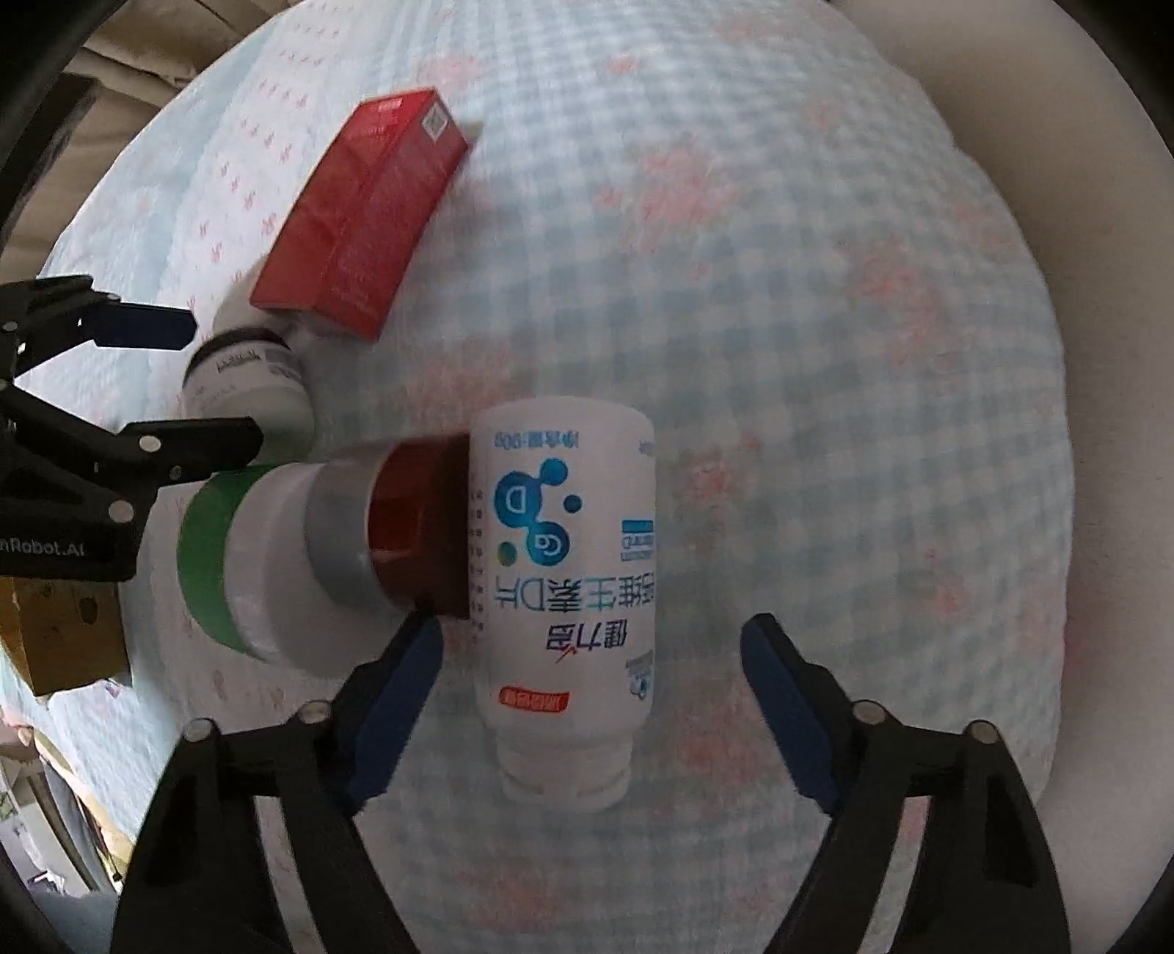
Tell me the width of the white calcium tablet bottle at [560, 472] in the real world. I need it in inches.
2.0 inches

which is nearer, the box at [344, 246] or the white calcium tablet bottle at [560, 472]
the white calcium tablet bottle

